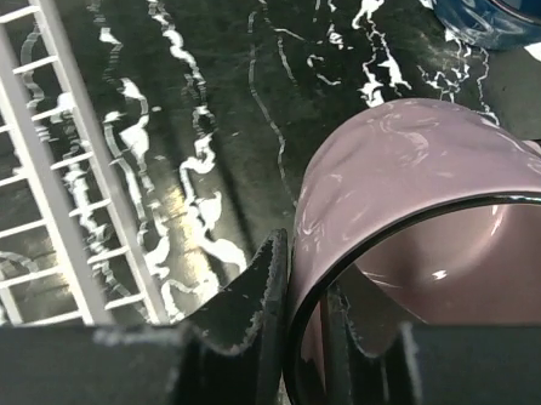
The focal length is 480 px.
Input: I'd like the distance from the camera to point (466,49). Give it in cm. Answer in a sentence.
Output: Measured from the camera, point (466,49) is 25.5 cm away.
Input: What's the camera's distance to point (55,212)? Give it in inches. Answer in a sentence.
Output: Seen from the camera, point (55,212) lies at a depth of 7.7 in.
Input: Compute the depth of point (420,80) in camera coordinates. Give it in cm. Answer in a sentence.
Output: In this image, the depth of point (420,80) is roughly 26.2 cm.
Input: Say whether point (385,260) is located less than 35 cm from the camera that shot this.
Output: Yes
